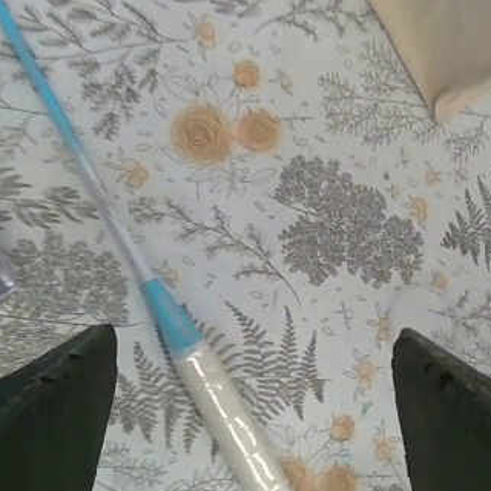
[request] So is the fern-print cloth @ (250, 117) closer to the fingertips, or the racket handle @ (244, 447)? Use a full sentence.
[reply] Out of the fern-print cloth and the racket handle @ (244, 447), the TCP is closer to the racket handle.
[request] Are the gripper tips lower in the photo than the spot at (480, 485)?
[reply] No.
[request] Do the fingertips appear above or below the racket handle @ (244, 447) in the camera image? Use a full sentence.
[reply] The fingertips appear above the racket handle @ (244, 447) in the camera image.
